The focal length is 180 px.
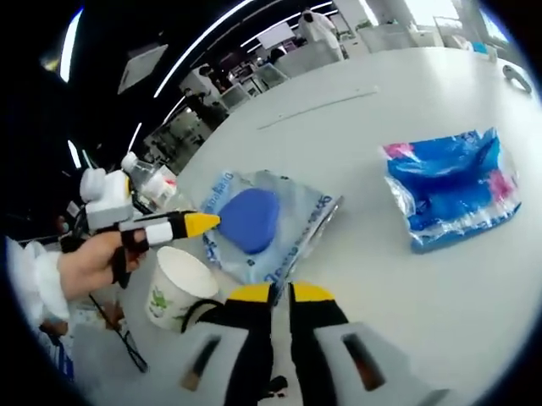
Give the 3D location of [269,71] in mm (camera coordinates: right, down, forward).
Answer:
(-128, -1923, 2023)

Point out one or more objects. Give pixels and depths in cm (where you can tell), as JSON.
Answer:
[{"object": "bag", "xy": [296, 228], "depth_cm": 15.8}, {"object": "black cable", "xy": [127, 338]}, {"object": "white paper cup", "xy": [174, 292], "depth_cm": 12.8}]

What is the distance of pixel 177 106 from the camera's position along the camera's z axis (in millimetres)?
4076

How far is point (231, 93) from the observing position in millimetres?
2278

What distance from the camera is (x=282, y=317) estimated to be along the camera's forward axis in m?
0.120

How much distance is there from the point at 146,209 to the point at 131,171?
52.4 centimetres

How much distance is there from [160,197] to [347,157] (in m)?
0.294

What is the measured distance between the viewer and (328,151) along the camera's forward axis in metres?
0.218

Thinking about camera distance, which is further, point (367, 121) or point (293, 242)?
point (367, 121)

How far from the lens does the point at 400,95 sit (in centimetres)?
21.1

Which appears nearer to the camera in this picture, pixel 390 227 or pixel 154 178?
pixel 390 227

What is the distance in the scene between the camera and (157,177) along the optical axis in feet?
0.819

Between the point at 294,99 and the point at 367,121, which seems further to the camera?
the point at 294,99

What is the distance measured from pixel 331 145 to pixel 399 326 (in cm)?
21.9

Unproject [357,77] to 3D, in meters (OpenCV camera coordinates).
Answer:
(0.215, -0.348, 0.355)

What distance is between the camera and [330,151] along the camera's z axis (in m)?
0.216

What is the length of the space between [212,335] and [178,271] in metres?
0.115

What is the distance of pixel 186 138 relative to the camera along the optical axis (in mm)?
4298
